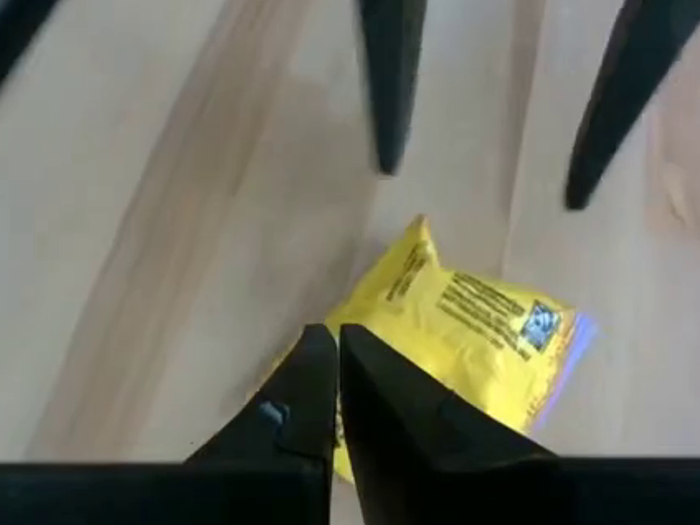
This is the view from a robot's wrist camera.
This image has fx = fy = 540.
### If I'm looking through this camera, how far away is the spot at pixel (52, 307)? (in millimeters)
149 millimeters

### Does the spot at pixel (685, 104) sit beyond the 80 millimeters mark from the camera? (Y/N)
Y

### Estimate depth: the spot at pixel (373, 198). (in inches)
6.9 inches

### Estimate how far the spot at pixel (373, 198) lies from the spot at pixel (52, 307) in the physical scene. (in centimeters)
10.4 centimeters

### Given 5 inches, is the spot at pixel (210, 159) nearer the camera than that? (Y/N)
N

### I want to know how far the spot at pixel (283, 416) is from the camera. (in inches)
2.7 inches

